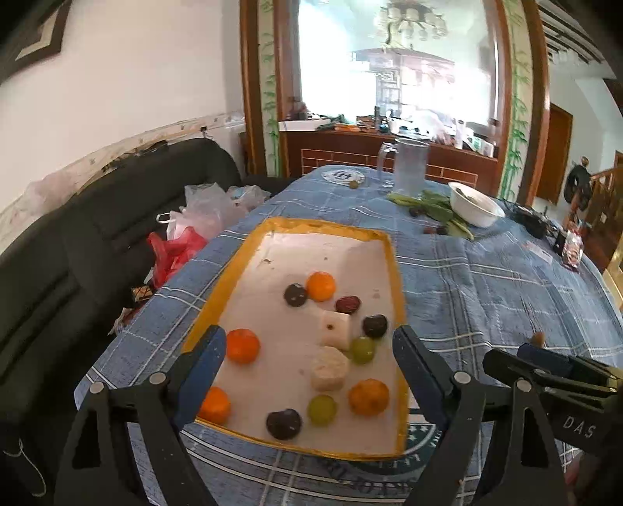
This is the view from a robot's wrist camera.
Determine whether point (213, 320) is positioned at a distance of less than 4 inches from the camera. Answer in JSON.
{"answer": false}
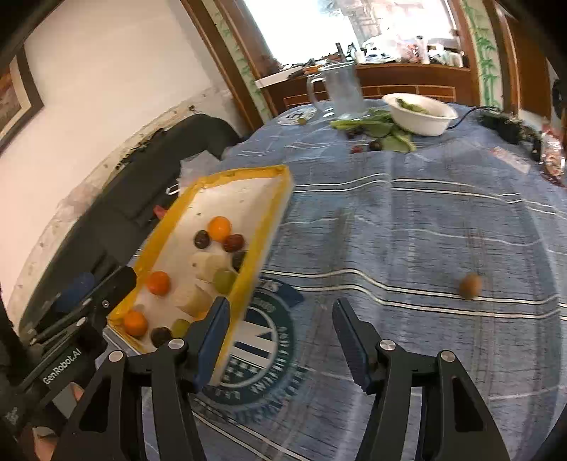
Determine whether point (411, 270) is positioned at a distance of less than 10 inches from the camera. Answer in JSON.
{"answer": true}
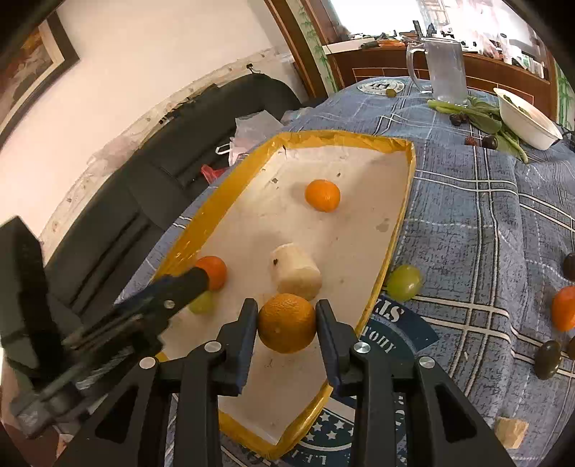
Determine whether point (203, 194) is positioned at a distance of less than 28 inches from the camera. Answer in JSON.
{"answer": true}
